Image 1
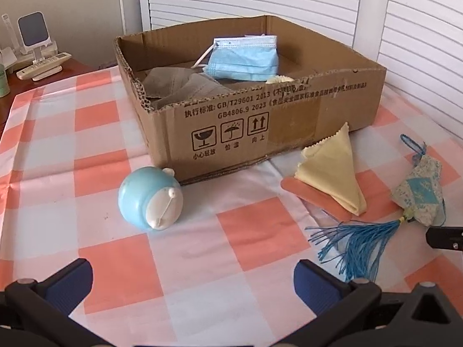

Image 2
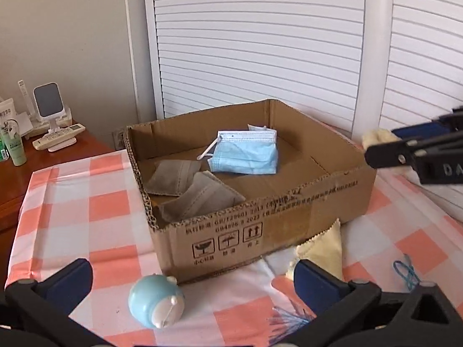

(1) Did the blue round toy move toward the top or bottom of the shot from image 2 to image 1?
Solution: top
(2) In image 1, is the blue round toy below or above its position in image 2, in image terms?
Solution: above
